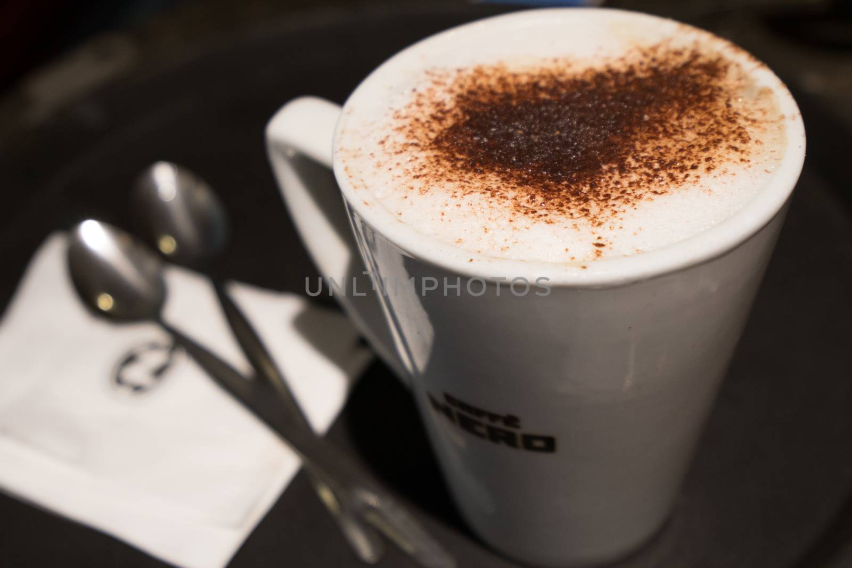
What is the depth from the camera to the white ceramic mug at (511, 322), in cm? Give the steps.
Edges: (543, 10), (543, 567)
Physical size parallel to the image plane ≈ 11.7 cm
Size in the image = 567 - 10 = 557 px
Focal length ≈ 1050 px
Depth = focal length * physical size / size in the image = 1050 * 11.7 / 557 = 22.1 cm
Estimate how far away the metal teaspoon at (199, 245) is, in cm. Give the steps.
Edges: (160, 161), (363, 560)
Physical size parallel to the image plane ≈ 15.2 cm
Size in the image = sqrt((363 - 160)^2 + (560 - 161)^2) = 448 px
Depth = focal length * physical size / size in the image = 1050 * 15.2 / 448 = 35.6 cm
